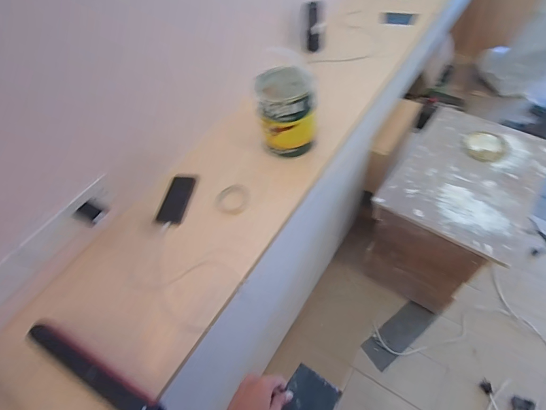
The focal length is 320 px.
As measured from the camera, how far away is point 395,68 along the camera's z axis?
1182 millimetres

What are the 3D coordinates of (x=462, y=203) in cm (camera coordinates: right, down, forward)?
(67.2, -0.5, 109.8)

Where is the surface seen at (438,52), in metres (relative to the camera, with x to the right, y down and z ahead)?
(0.976, -0.898, 1.832)

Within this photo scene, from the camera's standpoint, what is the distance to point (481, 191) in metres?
1.12

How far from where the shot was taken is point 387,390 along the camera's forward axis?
52.44 inches

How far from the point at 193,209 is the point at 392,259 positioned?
0.94 metres

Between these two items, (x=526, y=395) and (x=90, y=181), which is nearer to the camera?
(x=90, y=181)

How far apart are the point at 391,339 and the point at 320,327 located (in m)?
0.32

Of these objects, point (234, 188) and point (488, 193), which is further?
point (488, 193)

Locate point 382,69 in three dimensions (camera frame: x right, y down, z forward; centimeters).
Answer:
(41.0, -50.8, 117.7)

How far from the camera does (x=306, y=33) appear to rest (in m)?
1.24

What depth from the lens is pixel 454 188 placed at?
1.13 meters

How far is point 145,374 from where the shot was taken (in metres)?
0.67

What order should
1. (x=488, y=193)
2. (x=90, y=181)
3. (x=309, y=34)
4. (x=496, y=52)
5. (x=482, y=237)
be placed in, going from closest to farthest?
(x=90, y=181) < (x=482, y=237) < (x=488, y=193) < (x=309, y=34) < (x=496, y=52)

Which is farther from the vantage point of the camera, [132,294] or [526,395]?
[526,395]

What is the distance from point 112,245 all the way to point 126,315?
222 mm

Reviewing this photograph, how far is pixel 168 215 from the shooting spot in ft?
2.96

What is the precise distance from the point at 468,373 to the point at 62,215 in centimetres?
154.8

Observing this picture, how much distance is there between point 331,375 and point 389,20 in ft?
5.11

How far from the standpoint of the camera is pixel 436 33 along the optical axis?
175.0 cm

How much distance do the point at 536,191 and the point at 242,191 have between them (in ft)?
3.37

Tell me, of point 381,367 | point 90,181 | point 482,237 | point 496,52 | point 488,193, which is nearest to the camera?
point 90,181

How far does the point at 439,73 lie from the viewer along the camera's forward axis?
1958 millimetres
